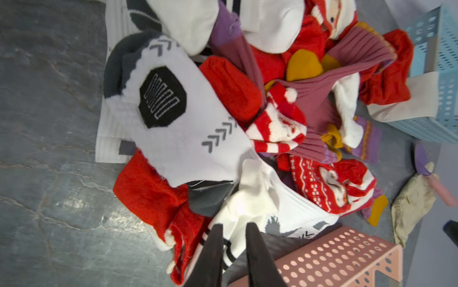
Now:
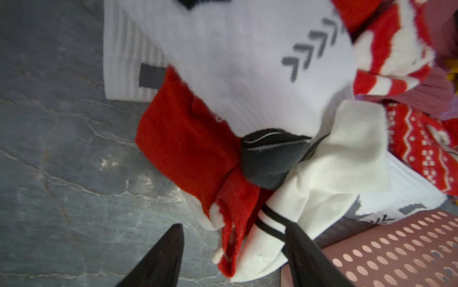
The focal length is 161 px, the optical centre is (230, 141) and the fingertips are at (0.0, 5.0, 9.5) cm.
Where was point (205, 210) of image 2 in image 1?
[161, 235]
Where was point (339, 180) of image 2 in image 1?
[251, 207]
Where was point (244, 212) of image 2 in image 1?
[191, 233]
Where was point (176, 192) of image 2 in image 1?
[139, 224]
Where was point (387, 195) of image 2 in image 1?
[294, 216]
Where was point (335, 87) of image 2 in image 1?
[239, 152]
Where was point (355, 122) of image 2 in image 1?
[250, 172]
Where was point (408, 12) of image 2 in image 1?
[273, 114]
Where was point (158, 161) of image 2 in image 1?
[127, 202]
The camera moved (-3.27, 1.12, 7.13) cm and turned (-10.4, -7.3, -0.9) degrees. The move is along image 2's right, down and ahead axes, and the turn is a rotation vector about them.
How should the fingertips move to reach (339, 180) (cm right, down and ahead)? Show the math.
Match in image 1: (251, 207)
Lens distortion: small
Corrected for the turn = (251, 207) rotated by (10.4, 7.3, 0.9) degrees = (270, 176)
Disparity in x = 270 − 339 = -69 px
Pixels from centre = 270 − 230 = 40 px
Depth = (focal length × move right − pixels from centre × move ahead) / disparity = (161 × (-3.27) − 40 × 7.13) / (-69) = (-526.47 − 285.2) / (-69) = -811.67 / (-69) = 11.8 cm
Right of the camera ≈ 7.9 cm
Down from the camera ≈ 2.7 cm
From the fingertips = (right, down, depth) − fingertips = (7.9, 2.7, 11.8) − (0.0, 5.0, 9.5) = (7.9, -2.3, 2.3) cm
Between the fingers? no
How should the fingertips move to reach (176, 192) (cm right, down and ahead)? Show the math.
Match in image 1: (139, 224)
Lens distortion: small
Corrected for the turn = (139, 224) rotated by (10.4, 7.3, 0.9) degrees = (169, 185)
Disparity in x = 169 − 176 = -7 px, too small to triangulate
Estimated depth ≈ 13.3 cm
Right of the camera ≈ -4.5 cm
Down from the camera ≈ 3.9 cm
From the fingertips = (right, down, depth) − fingertips = (-4.5, 3.9, 13.3) − (0.0, 5.0, 9.5) = (-4.5, -1.1, 3.8) cm
Between the fingers? no
